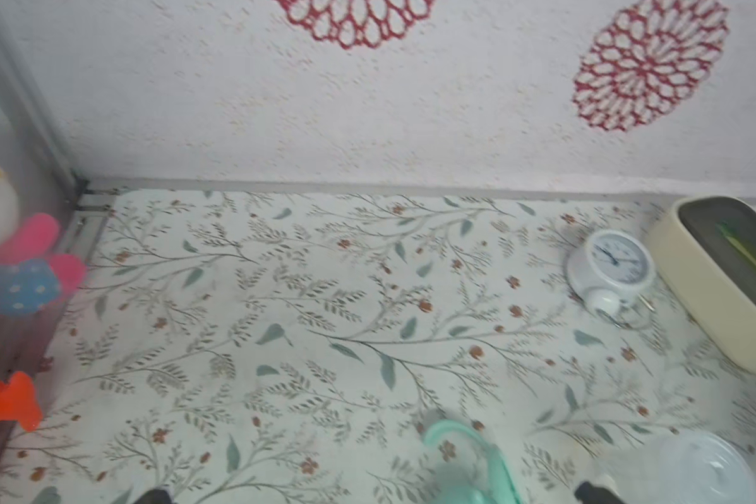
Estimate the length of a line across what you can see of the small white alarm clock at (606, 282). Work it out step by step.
Real span ~ 9.7 cm
Endpoints: (583, 301), (647, 250)
Span in the image = sqrt((647 - 583)**2 + (301 - 250)**2) = 82 px
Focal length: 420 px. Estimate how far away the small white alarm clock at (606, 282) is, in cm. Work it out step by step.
Depth = focal length * real span / span in the image = 420 * 9.7 / 82 = 49.7 cm
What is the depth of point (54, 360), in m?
0.41
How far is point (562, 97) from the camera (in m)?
0.53
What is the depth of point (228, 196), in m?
0.56
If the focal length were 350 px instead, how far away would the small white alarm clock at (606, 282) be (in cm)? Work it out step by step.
Depth = focal length * real span / span in the image = 350 * 9.7 / 82 = 41.4 cm
